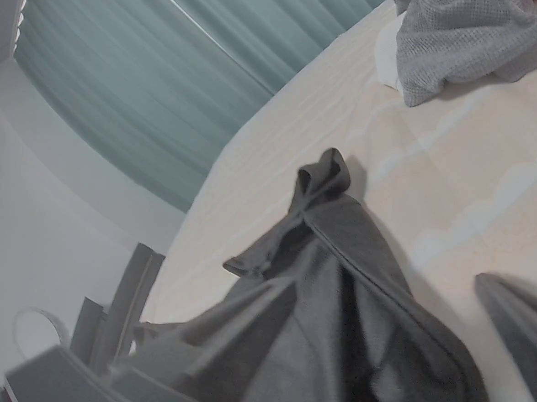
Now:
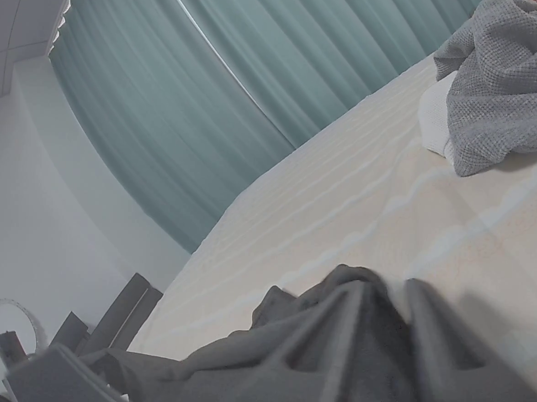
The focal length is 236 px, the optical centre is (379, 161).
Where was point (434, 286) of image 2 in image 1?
[373, 201]
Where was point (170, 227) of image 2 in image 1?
[163, 192]
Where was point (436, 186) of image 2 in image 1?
[387, 117]
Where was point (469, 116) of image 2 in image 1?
[413, 51]
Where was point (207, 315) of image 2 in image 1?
[207, 259]
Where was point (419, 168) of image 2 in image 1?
[375, 102]
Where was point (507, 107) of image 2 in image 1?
[444, 41]
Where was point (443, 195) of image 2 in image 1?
[391, 124]
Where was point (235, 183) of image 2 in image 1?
[219, 137]
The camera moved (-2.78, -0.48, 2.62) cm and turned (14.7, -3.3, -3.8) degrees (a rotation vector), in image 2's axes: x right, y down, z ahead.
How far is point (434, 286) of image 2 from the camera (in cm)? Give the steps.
Match in image 1: (373, 201)
Lens distortion: too large to triangulate
Depth by eye ~ 12.3 cm
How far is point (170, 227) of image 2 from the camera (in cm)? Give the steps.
Match in image 1: (163, 192)
Lens distortion: too large to triangulate
Depth by eye ~ 172.0 cm
